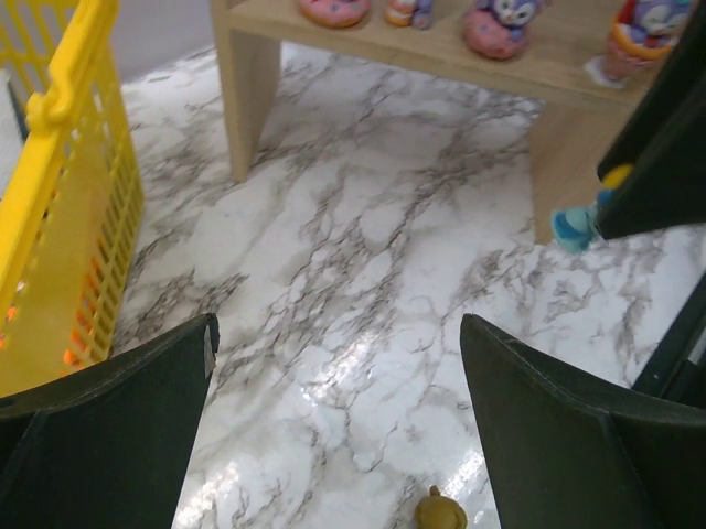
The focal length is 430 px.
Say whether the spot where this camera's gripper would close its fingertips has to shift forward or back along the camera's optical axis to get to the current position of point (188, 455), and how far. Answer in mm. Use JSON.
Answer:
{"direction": "back", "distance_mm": 24}

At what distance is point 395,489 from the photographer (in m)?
0.394

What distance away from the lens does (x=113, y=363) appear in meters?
0.099

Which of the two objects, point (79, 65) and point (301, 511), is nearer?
point (79, 65)

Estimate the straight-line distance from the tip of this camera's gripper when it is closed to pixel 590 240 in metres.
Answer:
0.136

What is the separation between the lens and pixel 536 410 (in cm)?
8.7

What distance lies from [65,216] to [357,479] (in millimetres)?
318

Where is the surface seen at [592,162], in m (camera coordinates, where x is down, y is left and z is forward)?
(-0.116, -0.256, 0.463)

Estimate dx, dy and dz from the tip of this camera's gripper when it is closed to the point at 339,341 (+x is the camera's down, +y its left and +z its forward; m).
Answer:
(0.056, 0.011, 0.302)

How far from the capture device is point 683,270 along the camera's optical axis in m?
0.570

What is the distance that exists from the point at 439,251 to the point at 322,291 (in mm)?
153

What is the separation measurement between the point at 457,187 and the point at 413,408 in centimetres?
29.6

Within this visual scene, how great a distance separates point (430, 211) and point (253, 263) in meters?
0.231

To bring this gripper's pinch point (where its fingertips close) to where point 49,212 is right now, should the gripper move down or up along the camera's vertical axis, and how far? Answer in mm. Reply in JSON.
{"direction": "up", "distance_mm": 53}

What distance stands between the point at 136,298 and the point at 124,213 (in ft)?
0.291

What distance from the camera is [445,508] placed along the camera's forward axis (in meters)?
0.350

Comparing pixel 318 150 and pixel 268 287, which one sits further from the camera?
pixel 318 150

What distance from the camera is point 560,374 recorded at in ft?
0.298

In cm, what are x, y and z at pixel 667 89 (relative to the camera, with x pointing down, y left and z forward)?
(-6.9, -12.0, 16.4)

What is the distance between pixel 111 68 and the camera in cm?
33.9

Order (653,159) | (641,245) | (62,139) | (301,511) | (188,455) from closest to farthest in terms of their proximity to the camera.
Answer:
(188,455), (653,159), (62,139), (301,511), (641,245)

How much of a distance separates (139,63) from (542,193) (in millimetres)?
564

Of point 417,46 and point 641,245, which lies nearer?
point 417,46

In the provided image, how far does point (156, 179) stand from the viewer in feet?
1.667

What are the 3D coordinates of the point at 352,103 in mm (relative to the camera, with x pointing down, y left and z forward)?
(-239, 5, 618)

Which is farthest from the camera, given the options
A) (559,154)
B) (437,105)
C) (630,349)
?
(437,105)

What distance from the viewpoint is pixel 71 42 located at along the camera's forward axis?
25.5 centimetres
